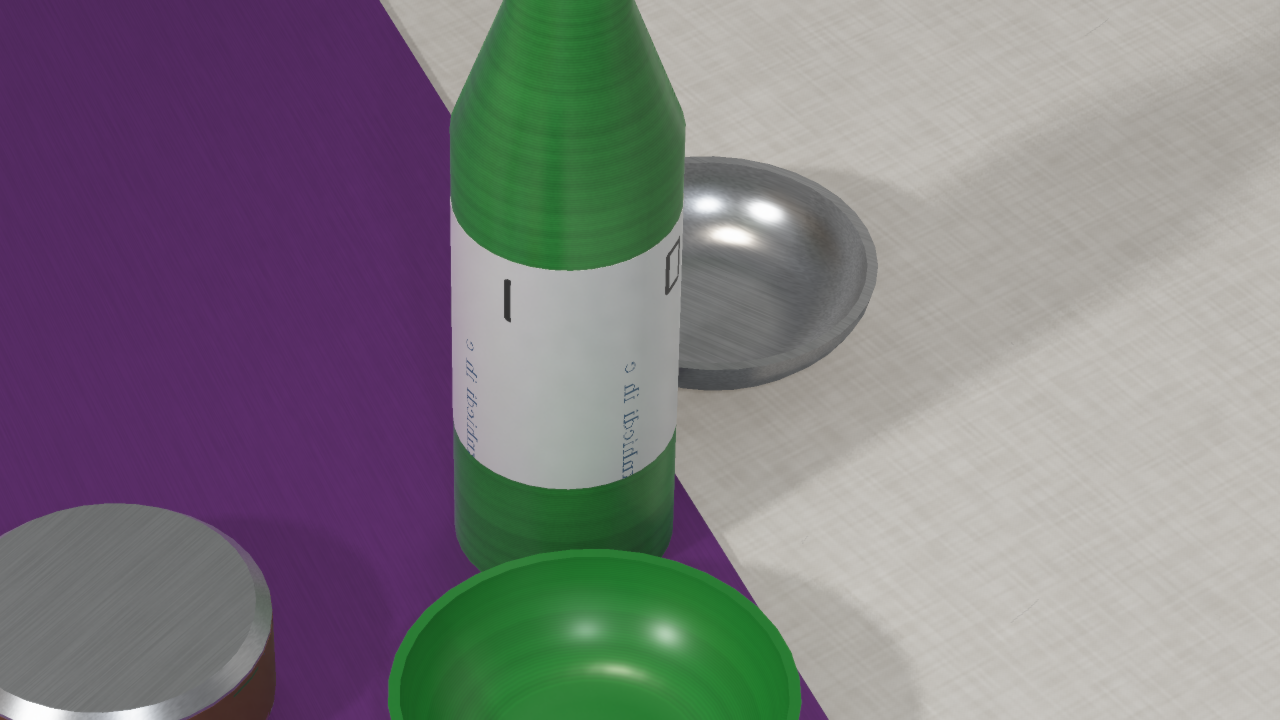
Question: Give me the range from the camera to the spot at (1189, 688). I need it in cm.
Answer: Around 119 cm

Question: Please report the distance between the lens and the spot at (1243, 684). I need it in cm.
Answer: Around 119 cm

Question: Depth of the spot at (695, 157) from the viewer? I need it in cm.
Answer: Around 131 cm

Question: Along the viewing direction, how far away is the spot at (776, 91)? I need it in cm.
Answer: Around 138 cm

